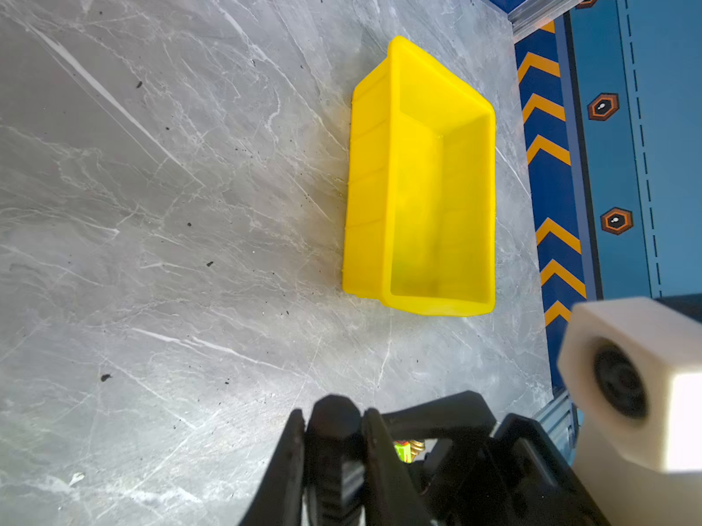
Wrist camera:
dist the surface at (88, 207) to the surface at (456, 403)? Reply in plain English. About 0.256 m apart.
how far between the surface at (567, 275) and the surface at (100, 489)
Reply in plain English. Just about 0.759 m.
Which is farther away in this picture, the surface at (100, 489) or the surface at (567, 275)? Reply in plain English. It's the surface at (567, 275).
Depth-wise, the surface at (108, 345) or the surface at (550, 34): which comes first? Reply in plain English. The surface at (108, 345) sits closer.
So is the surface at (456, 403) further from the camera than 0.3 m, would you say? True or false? false
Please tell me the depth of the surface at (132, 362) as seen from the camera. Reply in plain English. That's 0.205 m.
